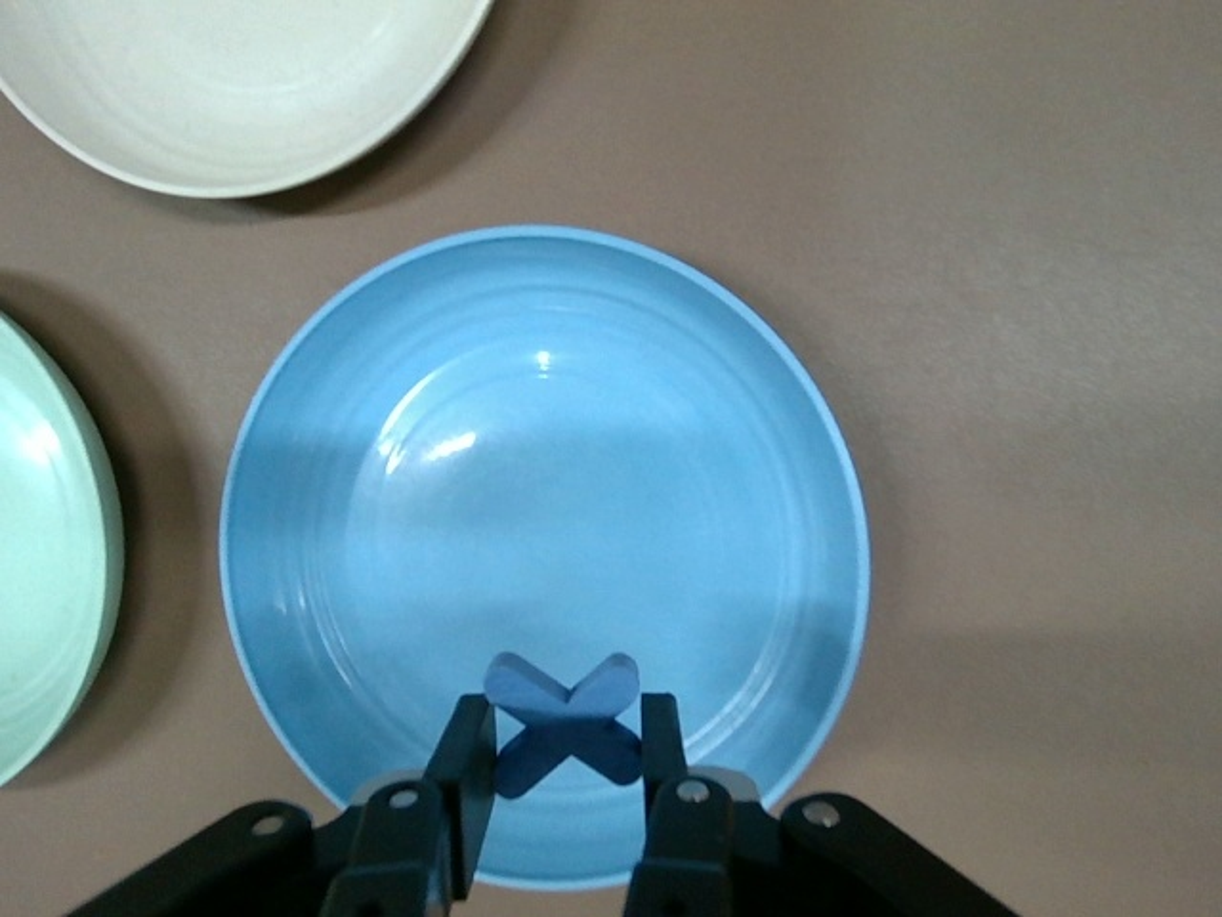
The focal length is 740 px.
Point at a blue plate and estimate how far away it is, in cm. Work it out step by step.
Position in the image: (547, 383)
Opposite edges: (222, 513), (865, 516)
Apparent size = √((865 − 222)² + (516 − 513)²) = 643 px
Real size ≈ 19.9 cm
Distance from the camera = focal length × real size / apparent size = 740 × 19.9 / 643 = 22.9 cm
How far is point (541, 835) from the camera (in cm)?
23.5
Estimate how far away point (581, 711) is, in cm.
14.3
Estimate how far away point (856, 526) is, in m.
0.205
